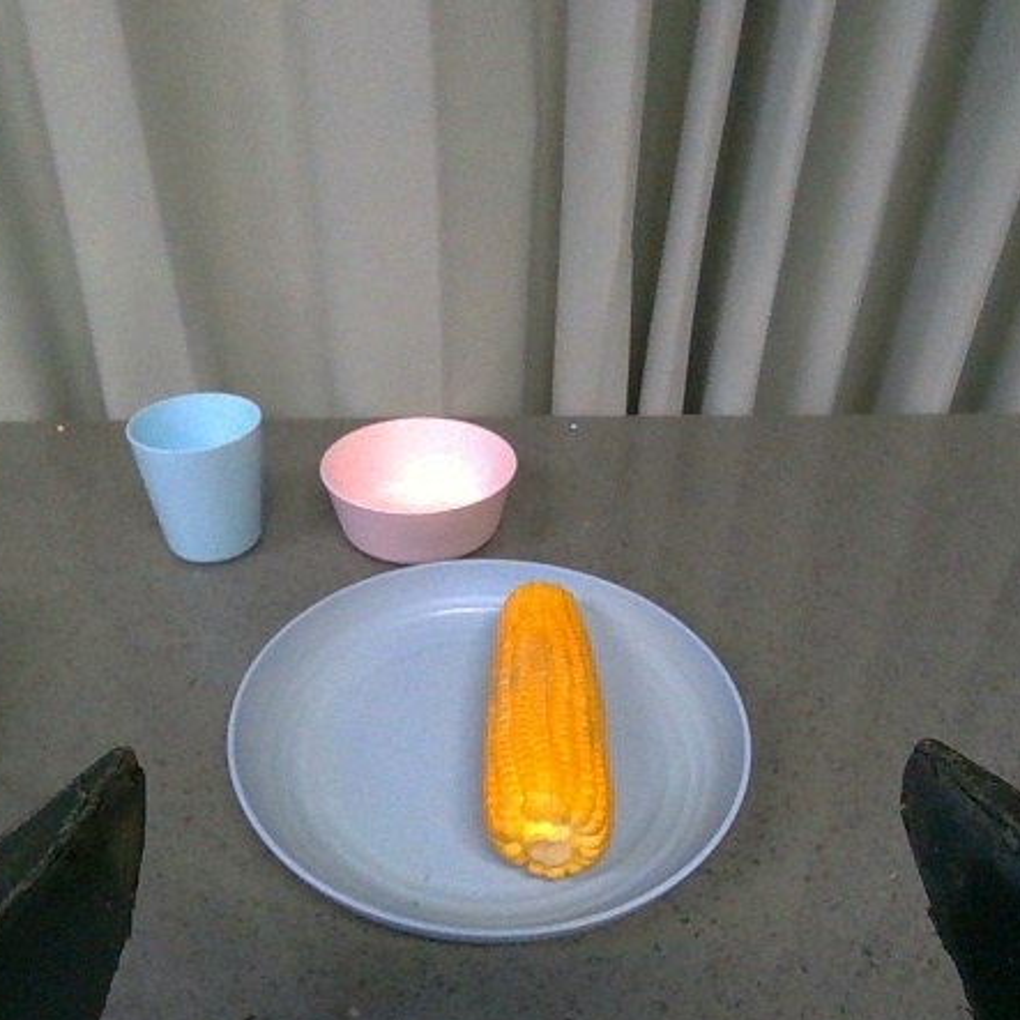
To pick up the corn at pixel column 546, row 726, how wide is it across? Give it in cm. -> Approximately 4.9 centimeters.
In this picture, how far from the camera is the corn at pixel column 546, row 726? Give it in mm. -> Approximately 363 millimeters.
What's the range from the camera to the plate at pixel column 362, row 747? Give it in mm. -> Approximately 413 millimeters.
